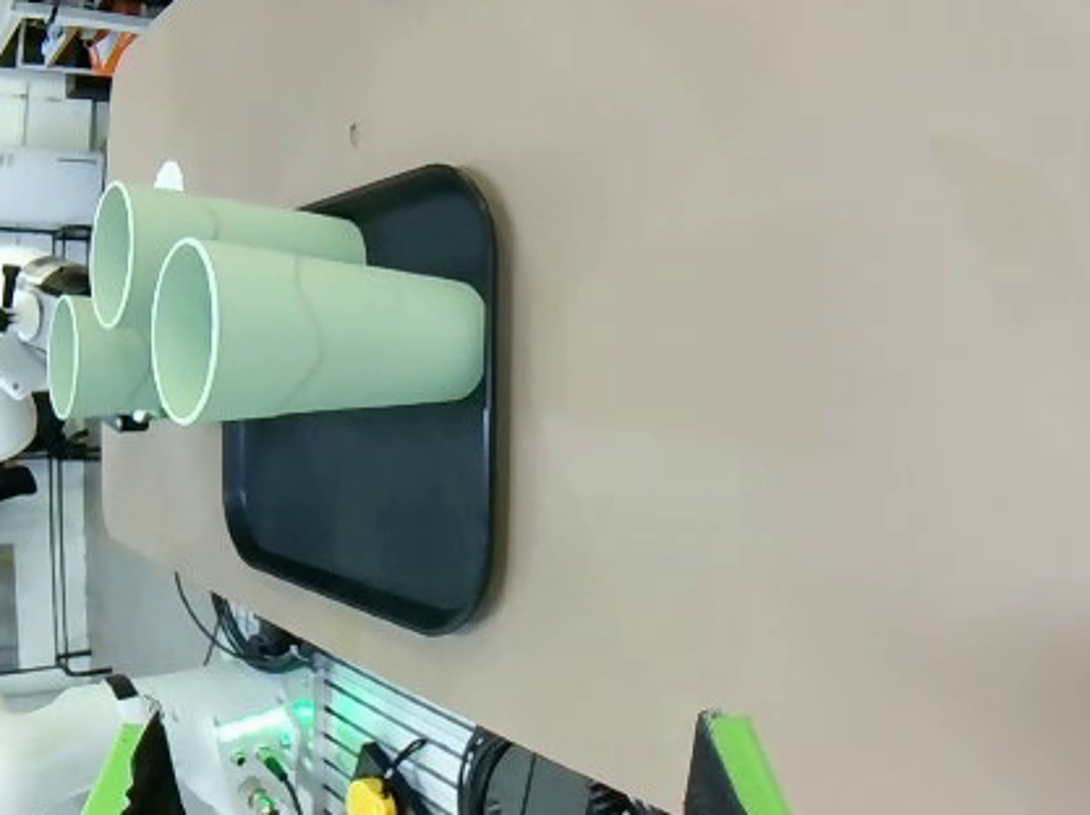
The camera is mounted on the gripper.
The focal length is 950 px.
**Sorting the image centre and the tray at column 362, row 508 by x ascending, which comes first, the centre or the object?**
The object

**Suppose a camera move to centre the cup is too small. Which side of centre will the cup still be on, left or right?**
Left

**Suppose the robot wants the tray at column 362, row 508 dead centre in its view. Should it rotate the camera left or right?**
Left

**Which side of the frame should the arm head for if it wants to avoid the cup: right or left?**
Right

